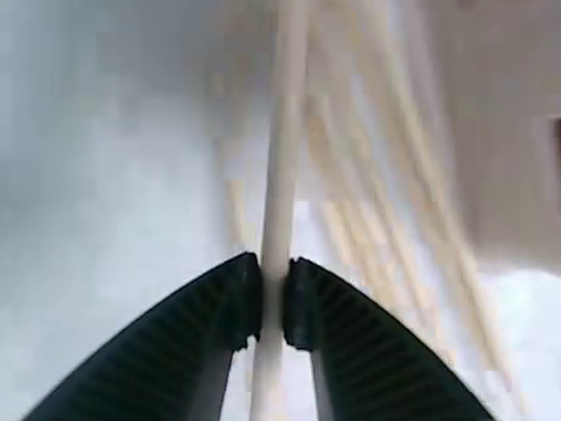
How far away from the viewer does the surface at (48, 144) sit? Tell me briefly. Looking through the camera, the surface at (48, 144) is about 0.169 m away.
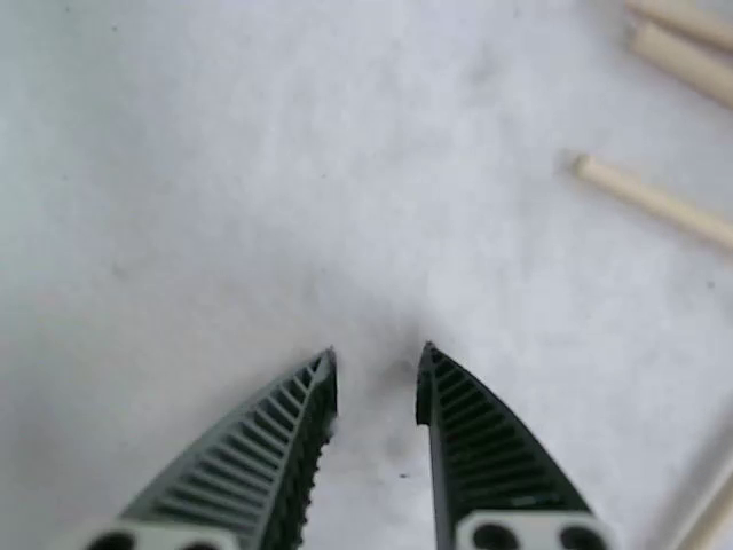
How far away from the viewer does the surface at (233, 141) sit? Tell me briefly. Looking through the camera, the surface at (233, 141) is about 0.131 m away.
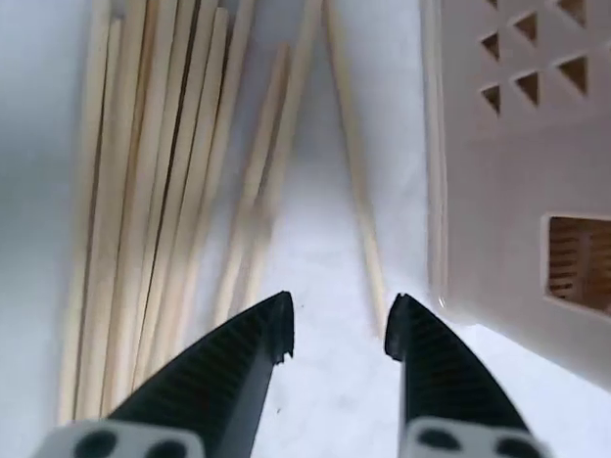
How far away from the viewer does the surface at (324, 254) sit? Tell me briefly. Looking through the camera, the surface at (324, 254) is about 0.167 m away.
